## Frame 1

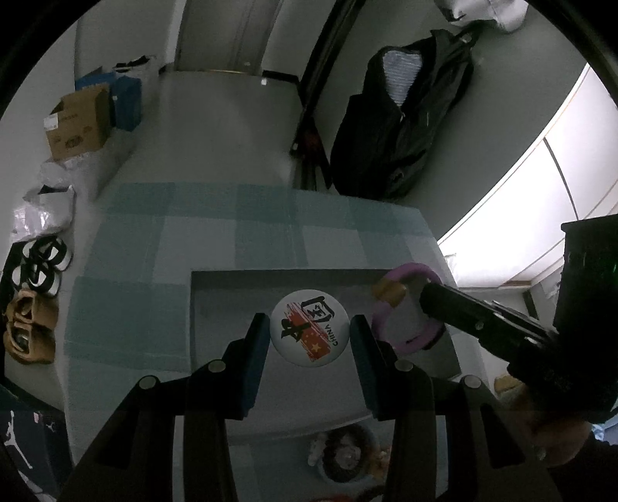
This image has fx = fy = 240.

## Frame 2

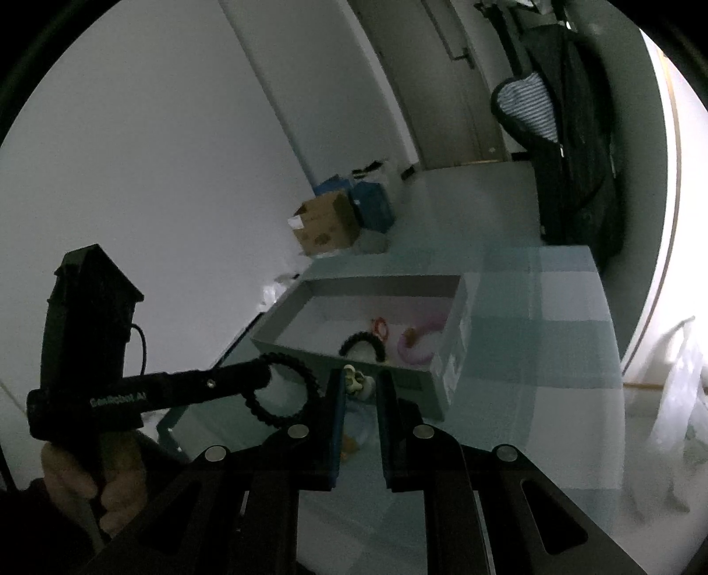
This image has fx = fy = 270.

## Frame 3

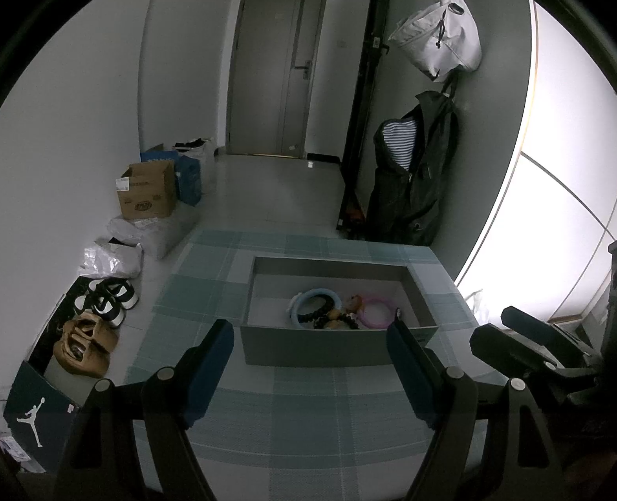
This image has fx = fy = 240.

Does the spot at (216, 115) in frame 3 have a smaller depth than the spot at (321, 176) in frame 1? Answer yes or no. No
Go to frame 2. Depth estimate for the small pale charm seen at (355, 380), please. 0.117 metres
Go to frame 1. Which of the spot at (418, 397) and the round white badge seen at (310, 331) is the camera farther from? The round white badge seen at (310, 331)
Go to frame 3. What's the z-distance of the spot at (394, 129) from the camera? 0.460 metres
